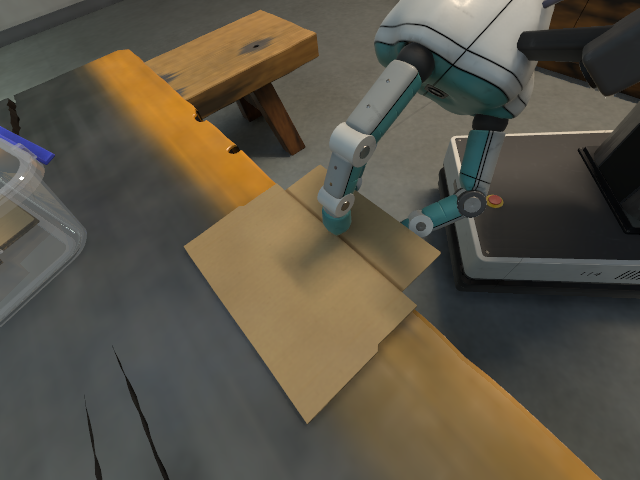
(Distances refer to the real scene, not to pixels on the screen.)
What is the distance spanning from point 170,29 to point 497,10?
316.6 centimetres

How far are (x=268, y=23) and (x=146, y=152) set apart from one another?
120.4cm

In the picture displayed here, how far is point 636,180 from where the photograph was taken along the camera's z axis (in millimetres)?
686

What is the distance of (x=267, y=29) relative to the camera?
1145mm

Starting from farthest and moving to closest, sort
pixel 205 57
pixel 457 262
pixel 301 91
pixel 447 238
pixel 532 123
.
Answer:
pixel 301 91 > pixel 532 123 > pixel 205 57 > pixel 447 238 > pixel 457 262

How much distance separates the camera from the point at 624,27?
0.293 feet

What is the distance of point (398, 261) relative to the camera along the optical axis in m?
0.185

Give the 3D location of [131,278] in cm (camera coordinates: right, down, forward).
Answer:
(-13.9, 2.8, 20.9)

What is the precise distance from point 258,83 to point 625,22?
3.766 ft

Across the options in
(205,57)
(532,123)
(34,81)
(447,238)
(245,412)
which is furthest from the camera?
(34,81)

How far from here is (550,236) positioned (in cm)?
72.4

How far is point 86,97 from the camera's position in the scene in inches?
14.43

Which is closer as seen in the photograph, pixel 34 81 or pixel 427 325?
pixel 427 325

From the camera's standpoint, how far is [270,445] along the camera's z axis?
144 millimetres

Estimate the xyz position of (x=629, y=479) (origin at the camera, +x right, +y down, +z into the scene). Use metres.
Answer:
(0.714, 0.553, 0.651)

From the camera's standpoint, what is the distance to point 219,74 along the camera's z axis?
0.994 meters

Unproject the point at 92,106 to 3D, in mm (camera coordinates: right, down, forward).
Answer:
(-284, -167, 352)

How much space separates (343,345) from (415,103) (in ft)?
5.277

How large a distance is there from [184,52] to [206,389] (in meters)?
1.357

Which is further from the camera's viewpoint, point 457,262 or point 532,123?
point 532,123

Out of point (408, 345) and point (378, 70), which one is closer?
point (408, 345)

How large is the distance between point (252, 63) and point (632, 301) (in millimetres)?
1447

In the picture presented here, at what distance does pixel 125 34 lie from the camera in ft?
8.141
